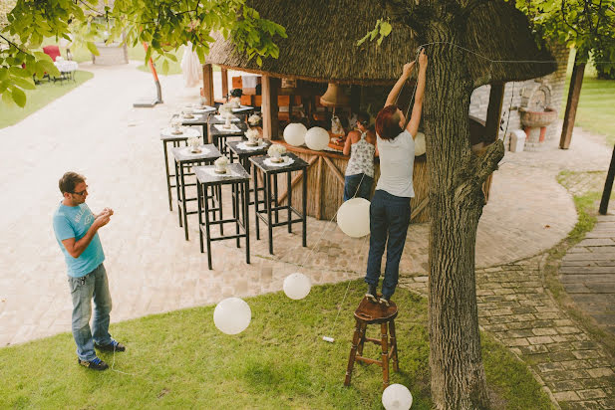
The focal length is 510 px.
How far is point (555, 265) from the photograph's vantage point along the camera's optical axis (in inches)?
295

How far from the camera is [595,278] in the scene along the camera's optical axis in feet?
23.3

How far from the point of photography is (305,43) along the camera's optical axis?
7695mm

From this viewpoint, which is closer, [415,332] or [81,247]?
[81,247]

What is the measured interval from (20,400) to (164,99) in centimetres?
1638

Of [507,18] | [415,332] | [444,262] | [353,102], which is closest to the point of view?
[444,262]

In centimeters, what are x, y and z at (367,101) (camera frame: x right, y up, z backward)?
(125, 218, -1060)

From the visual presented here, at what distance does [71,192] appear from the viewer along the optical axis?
455 cm

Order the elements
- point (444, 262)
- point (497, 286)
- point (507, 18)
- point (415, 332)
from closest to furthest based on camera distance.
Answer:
point (444, 262) → point (415, 332) → point (497, 286) → point (507, 18)

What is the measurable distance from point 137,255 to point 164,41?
3.60 metres

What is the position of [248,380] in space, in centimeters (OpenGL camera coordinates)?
(-58, -173, -496)

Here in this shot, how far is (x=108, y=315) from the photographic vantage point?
5250 millimetres

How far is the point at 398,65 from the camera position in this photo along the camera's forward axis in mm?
7254

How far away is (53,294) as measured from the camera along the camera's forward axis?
6516 millimetres

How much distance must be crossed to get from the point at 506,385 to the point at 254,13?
471 centimetres

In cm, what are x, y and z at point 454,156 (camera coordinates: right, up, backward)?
(124, 41, -429)

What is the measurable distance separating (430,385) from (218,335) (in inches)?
91.6

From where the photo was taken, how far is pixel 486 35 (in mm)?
7660

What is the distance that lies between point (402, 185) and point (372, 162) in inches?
114

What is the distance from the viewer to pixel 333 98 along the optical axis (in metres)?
9.62

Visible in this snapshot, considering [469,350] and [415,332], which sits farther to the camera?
[415,332]

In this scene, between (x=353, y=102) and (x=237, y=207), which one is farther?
(x=353, y=102)

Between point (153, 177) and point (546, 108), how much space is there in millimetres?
10222
